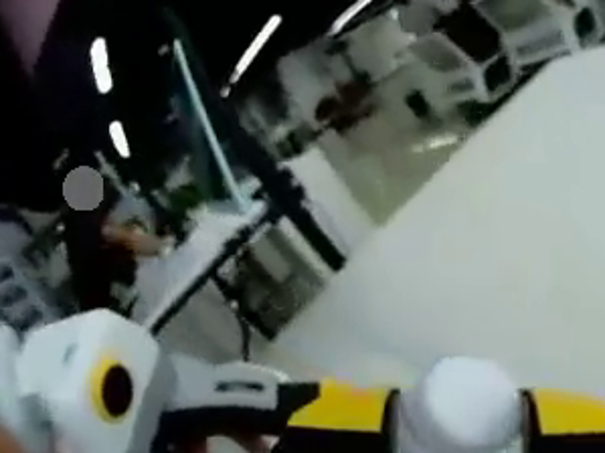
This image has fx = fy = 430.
Operator: Give the depth of the spot at pixel [367, 314] relative to the camera. (Unit: mm)
Robot: 464mm
Operator: How far back from the lens is the spot at pixel [527, 227]? (Unit: mm)
Robot: 379mm
Operator: Work out how far the spot at pixel [395, 138] is from the camera's viewpoint. (Unit: mm)
Robot: 4743mm
Operator: Estimate the real-world distance between the spot at pixel [395, 217] and the spot at pixel [407, 229]. (Unit: mm)
Robot: 66mm
